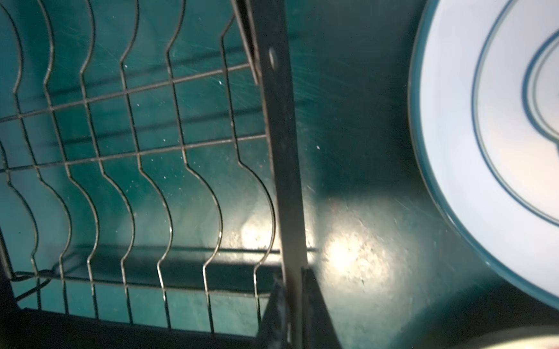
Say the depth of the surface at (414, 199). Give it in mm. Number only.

125

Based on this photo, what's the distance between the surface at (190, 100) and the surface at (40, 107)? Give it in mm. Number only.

136

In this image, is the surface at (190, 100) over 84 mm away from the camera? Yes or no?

yes

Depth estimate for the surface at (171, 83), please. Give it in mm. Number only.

143

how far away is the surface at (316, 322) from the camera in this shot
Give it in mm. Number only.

67

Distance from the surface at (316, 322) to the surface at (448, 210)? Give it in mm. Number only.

80

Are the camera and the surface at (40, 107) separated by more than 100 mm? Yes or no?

yes

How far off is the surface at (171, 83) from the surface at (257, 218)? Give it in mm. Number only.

103

